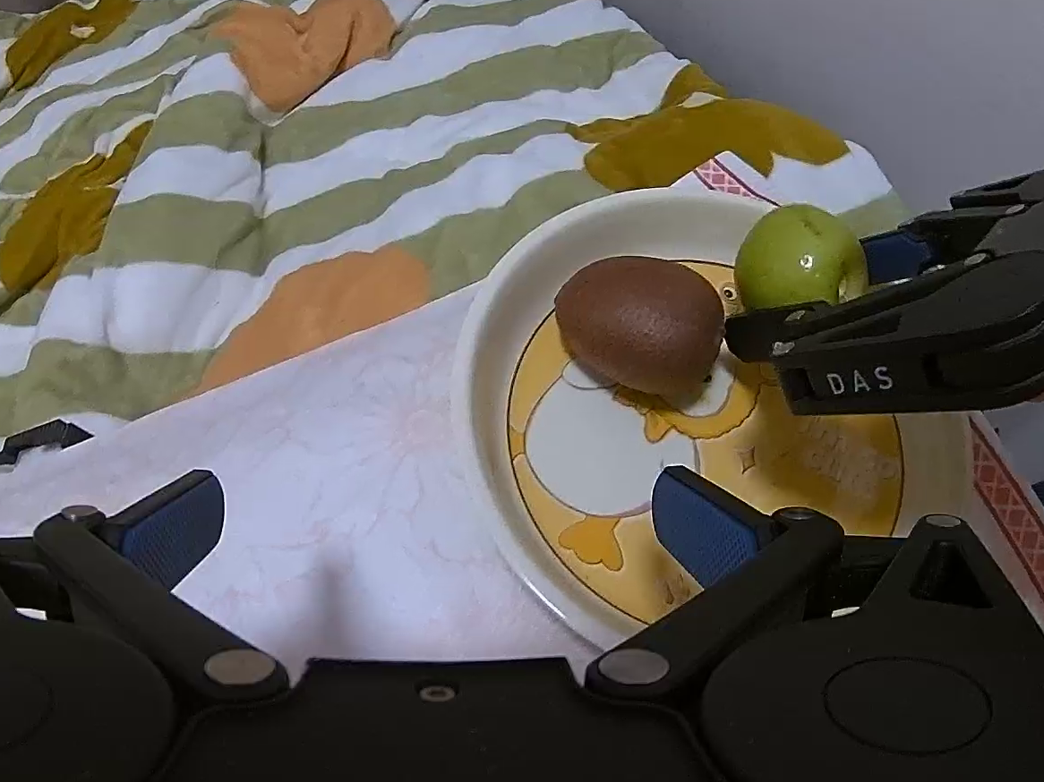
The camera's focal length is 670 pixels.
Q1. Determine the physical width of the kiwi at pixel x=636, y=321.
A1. 6 centimeters

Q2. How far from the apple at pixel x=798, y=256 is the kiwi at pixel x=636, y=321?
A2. 6 centimeters

